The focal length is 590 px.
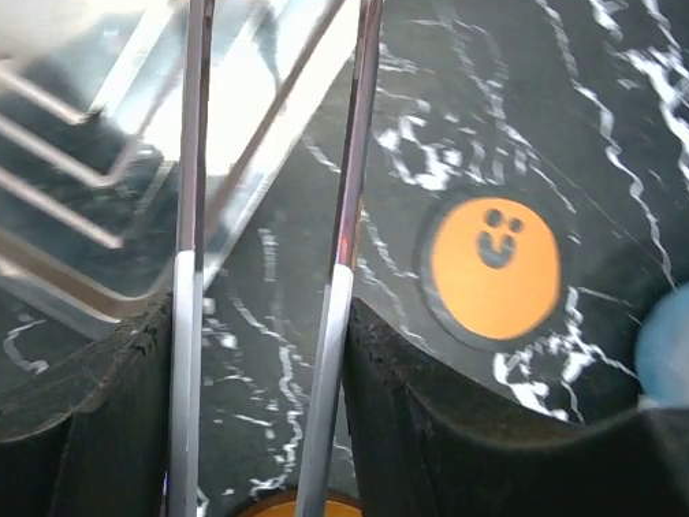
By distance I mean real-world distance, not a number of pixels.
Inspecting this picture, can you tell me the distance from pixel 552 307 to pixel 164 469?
252 mm

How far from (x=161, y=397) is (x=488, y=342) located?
233 millimetres

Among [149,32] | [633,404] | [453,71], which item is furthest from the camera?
[633,404]

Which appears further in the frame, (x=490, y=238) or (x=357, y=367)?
(x=490, y=238)

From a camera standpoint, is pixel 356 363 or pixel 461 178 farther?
pixel 461 178

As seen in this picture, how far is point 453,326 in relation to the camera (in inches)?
12.60

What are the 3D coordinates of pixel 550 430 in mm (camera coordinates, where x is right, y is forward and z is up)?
(23, 72, -20)

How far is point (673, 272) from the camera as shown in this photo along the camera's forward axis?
33.9 centimetres

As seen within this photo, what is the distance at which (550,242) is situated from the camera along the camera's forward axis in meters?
0.32

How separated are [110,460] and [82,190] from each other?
8.90 inches

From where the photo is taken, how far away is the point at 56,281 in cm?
27.7

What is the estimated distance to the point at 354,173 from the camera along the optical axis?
13.7cm

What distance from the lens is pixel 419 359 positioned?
0.10m

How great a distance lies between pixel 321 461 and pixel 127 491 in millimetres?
45

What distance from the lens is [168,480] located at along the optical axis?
0.12m

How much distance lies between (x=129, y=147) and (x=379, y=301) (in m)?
0.15

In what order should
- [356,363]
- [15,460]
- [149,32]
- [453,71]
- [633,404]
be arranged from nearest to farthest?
[15,460]
[356,363]
[149,32]
[453,71]
[633,404]

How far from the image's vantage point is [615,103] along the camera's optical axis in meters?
0.32

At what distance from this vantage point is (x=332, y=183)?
30.0 cm

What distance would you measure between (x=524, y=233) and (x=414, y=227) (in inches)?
2.25

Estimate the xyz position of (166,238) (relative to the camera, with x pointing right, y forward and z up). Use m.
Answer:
(-0.089, 0.288, 0.010)

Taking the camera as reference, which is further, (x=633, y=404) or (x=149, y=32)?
(x=633, y=404)

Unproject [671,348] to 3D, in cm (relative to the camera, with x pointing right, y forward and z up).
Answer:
(15.8, 31.0, -4.3)
